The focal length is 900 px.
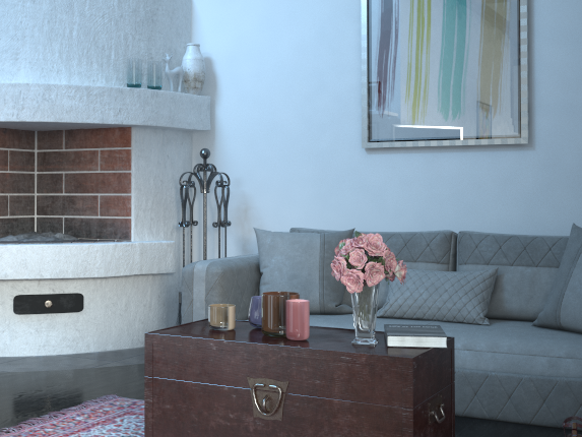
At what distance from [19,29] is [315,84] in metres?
1.83

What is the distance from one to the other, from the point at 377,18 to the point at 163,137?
1.54 meters

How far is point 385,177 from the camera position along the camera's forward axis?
213 inches

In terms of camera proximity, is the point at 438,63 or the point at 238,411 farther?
the point at 438,63

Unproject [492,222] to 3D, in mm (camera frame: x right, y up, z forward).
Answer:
(1123, -17, 5156)

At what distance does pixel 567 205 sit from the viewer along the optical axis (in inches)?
196

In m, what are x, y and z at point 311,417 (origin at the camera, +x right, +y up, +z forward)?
(0.06, -0.59, 2.73)

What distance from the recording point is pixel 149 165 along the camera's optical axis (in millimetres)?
5650

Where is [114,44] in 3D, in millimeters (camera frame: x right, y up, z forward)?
(-1094, 1079, 5480)

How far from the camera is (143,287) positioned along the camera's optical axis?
5623 millimetres

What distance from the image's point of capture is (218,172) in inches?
216

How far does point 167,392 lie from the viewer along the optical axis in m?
2.95

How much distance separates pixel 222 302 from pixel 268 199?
1.41 m

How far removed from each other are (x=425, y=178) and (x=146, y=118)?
1711 mm

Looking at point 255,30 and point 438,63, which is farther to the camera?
point 255,30

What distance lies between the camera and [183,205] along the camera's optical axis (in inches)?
216

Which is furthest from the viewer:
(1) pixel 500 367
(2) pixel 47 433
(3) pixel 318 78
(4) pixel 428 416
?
(3) pixel 318 78

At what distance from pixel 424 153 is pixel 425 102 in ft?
0.99

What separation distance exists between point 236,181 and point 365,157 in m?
0.90

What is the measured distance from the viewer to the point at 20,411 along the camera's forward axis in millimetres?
3919

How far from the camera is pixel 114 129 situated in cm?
559

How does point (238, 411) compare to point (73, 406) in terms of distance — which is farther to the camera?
point (73, 406)

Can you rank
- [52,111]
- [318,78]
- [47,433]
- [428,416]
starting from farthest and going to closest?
[318,78] > [52,111] > [47,433] > [428,416]
